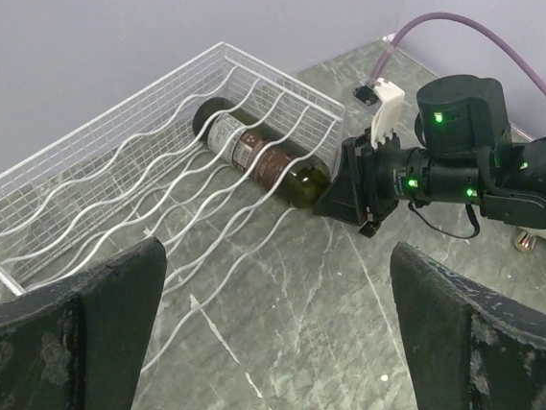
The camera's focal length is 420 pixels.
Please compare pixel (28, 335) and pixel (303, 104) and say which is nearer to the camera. Pixel (28, 335)
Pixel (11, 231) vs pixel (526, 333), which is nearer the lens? Pixel (526, 333)
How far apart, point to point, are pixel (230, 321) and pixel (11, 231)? 29.4 centimetres
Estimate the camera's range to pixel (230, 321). 47.7 centimetres
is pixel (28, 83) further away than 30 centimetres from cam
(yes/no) Yes
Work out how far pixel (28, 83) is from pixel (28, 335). 52.1 centimetres
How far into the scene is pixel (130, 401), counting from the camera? 12.0 centimetres
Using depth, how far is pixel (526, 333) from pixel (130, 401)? 10.5 centimetres
